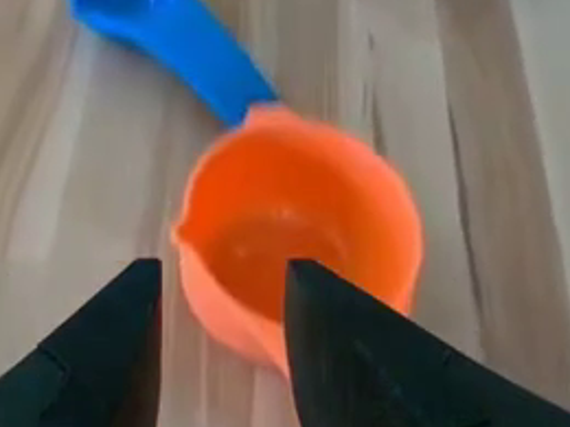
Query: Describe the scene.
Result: An orange plastic cup with a small spout sits on a light wooden surface, with a blue handle-like piece extending behind it. Two dark gripper fingers reach in from the bottom of the view, one of them overlapping the cup's near side.
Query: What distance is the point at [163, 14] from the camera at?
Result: Close to 13.1 inches.
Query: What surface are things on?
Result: They are on a light wooden surface with visible grain and dark seams.
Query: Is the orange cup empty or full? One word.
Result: Empty
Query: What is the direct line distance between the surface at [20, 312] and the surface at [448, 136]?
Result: About 8.6 inches apart.
